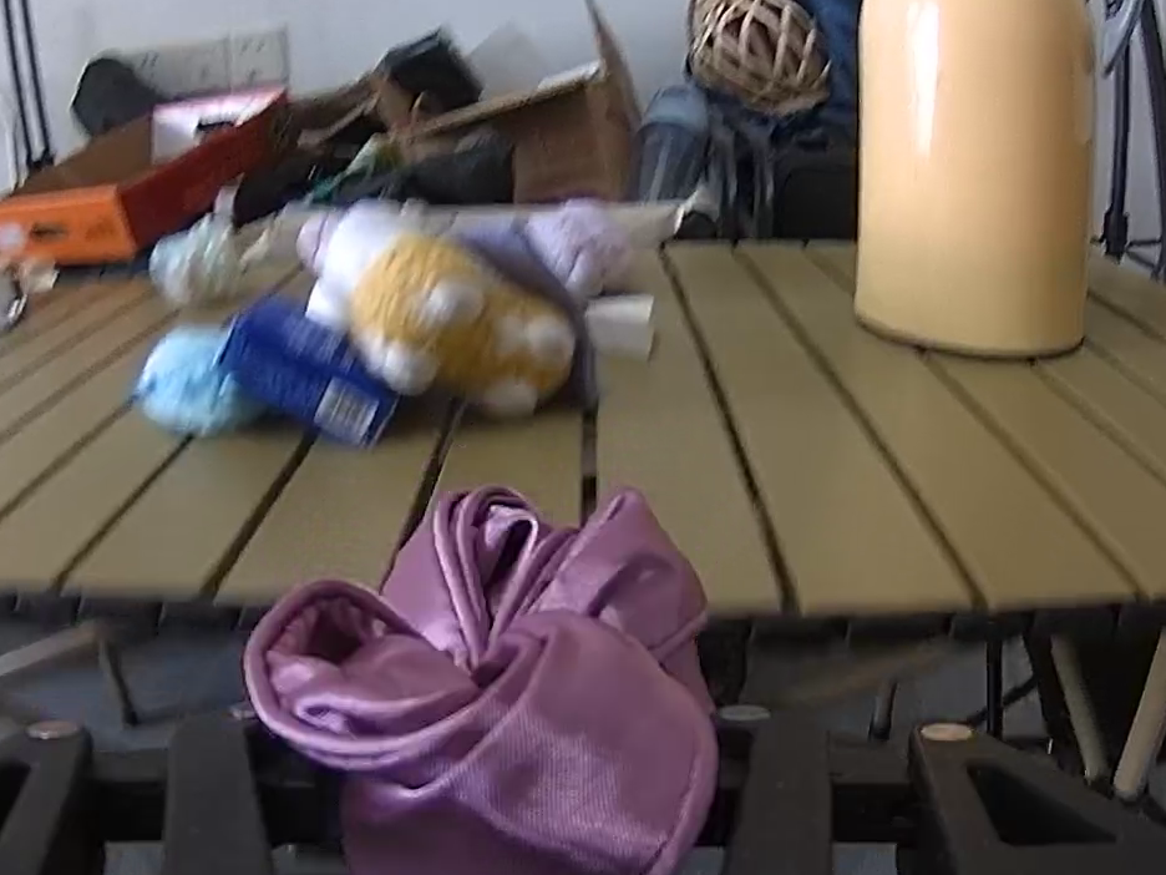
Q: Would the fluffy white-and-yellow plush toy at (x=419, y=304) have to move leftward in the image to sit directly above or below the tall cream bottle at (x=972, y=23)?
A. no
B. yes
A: A. no
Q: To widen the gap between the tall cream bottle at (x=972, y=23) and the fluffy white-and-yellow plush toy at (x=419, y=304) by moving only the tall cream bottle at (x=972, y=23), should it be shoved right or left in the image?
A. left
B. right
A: B. right
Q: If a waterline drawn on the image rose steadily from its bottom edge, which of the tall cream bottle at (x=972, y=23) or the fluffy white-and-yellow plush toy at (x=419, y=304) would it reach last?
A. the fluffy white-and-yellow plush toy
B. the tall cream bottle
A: B. the tall cream bottle
